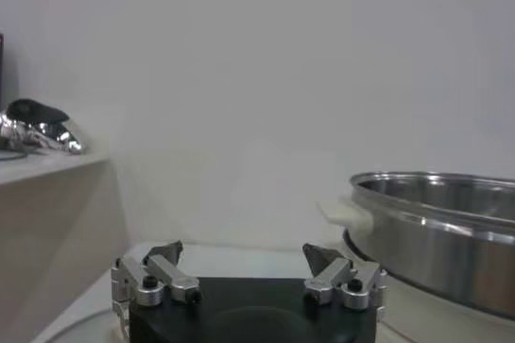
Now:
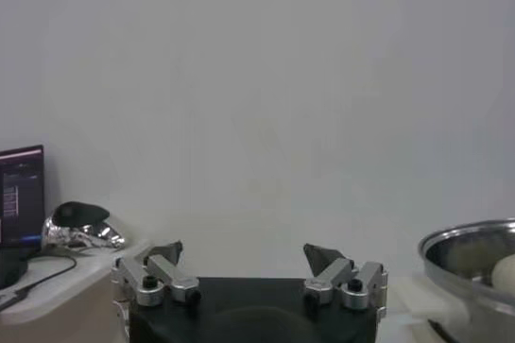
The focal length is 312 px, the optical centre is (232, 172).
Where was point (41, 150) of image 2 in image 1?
[0, 40]
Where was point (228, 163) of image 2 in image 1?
[196, 90]
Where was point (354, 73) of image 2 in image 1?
[335, 22]
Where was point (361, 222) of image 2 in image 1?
[311, 168]
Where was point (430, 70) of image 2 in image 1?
[405, 34]
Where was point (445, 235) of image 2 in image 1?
[377, 177]
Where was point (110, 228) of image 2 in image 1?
[68, 133]
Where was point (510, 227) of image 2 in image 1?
[430, 179]
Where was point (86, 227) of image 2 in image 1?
[42, 126]
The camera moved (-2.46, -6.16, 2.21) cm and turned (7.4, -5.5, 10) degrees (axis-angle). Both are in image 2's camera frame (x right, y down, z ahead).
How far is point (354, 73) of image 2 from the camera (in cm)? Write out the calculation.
Match in image 1: (335, 22)
Lens distortion: small
With the camera's turn undone = (335, 22) rotated by (-7.4, 5.5, -10) degrees = (338, 47)
Shift in y = 47 - 73 = -26 px
Pixels from centre = 47 - 172 = -125 px
Depth = (focal length · move down - pixels from centre · move ahead) / shift = (312 · (-6.16) - (-125) · 2.21) / (-26) = (-1921.92 - (-276.25)) / (-26) = -1645.67 / (-26) = 63.3 cm
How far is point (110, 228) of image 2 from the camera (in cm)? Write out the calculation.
Match in image 1: (68, 133)
Lens distortion: small
With the camera's turn undone = (68, 133) rotated by (-7.4, 5.5, -10) degrees = (104, 199)
Shift in y = 199 - 228 = -29 px
Pixels from centre = 199 - 172 = 27 px
Depth = (focal length · move down - pixels from centre · move ahead) / shift = (312 · (-6.16) - 27 · 2.21) / (-29) = (-1921.92 - 59.67) / (-29) = -1981.59 / (-29) = 68.3 cm
